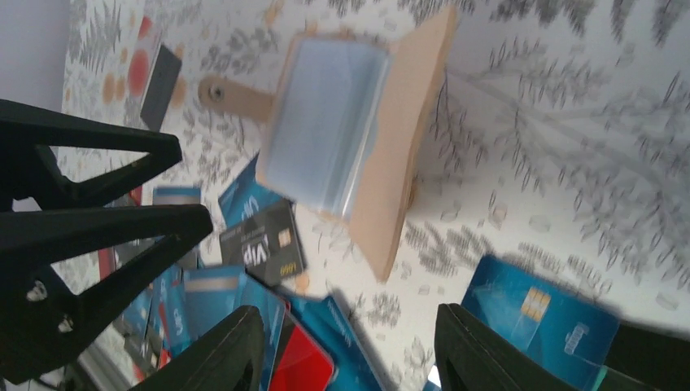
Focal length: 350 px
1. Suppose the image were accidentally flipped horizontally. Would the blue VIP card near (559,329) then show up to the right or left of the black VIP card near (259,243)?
Left
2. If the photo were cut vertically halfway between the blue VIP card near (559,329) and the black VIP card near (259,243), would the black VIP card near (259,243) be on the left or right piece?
Left
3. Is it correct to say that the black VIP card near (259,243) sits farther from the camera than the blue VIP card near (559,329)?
Yes
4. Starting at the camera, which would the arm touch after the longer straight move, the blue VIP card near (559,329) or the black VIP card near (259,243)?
The black VIP card
